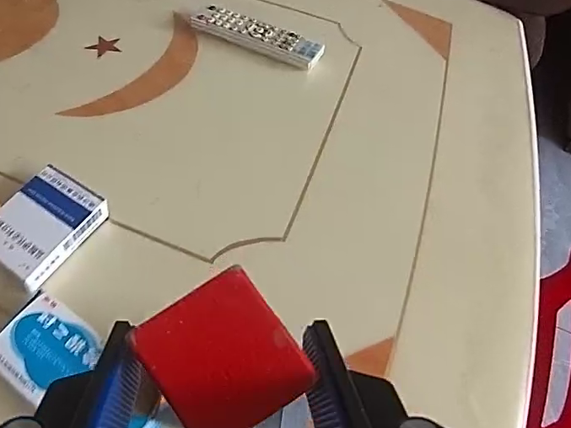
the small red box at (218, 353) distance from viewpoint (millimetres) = 100
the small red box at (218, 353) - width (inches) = 1.1
